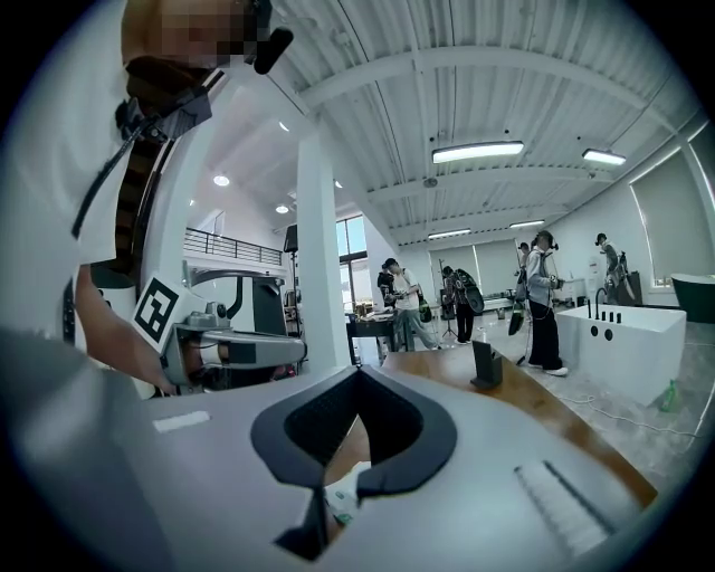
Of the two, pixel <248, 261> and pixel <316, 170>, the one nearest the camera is pixel <316, 170>.
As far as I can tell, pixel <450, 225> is 4.01 m from the camera.
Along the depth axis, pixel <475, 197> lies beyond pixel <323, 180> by 1.68 m.
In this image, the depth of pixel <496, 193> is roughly 2.69 m.
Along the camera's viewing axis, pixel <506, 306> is 4.09 m out.
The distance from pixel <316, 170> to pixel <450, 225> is 3.98 m.
